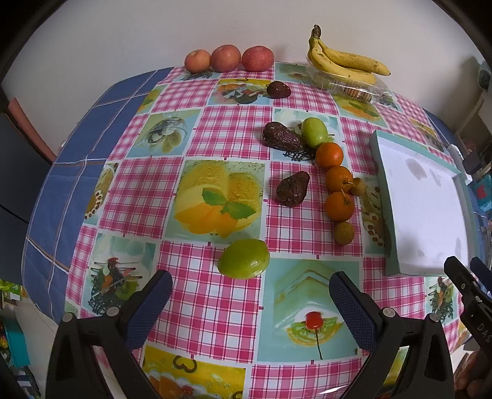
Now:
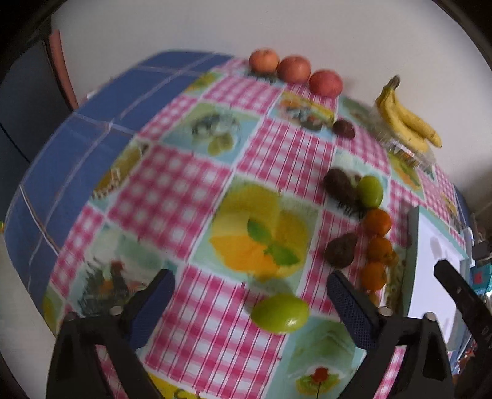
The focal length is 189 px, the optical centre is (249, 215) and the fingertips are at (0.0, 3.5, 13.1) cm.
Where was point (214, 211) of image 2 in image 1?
[174, 194]
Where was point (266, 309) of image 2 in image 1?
[224, 255]
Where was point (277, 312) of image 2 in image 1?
[237, 257]
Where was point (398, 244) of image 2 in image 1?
[365, 173]
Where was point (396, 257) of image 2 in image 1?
[360, 183]
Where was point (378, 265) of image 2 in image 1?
[338, 194]
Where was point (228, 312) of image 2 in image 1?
[201, 272]
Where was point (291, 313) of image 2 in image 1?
[250, 255]
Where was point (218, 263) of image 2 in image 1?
[185, 232]
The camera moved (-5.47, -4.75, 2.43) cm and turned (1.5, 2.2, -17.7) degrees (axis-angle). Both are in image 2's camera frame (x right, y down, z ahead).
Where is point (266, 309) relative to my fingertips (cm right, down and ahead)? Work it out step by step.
Same point in image 1: (224, 255)
Lens distortion: small
Corrected for the turn = (224, 255) rotated by (-1.5, -2.2, 17.7) degrees = (205, 250)
Shift in x = 205 - 266 = -61 px
Pixels from centre = 205 - 249 = -44 px
Depth = (focal length * move right - pixels from centre * move ahead) / shift = (189 * (-5.47) - (-44) * 2.43) / (-61) = (-1033.83 - (-106.92)) / (-61) = -926.91 / (-61) = 15.2 cm
Right of the camera ~ 1.5 cm
Down from the camera ~ 8.3 cm
From the fingertips = (right, down, depth) - fingertips = (1.5, 8.3, 15.2) - (0.0, 3.5, 13.1) = (1.5, 4.8, 2.1) cm
Between the fingers? no
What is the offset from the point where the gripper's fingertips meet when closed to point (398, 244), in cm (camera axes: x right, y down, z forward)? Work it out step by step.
Same point in image 1: (365, 173)
Lens distortion: too large to triangulate
Depth by eye ~ 22.1 cm
Right of the camera ~ 22.9 cm
Down from the camera ~ 4.4 cm
From the fingertips = (right, down, depth) - fingertips = (22.9, 4.4, 22.1) - (0.0, 3.5, 13.1) = (22.9, 0.9, 9.0) cm
Between the fingers? no
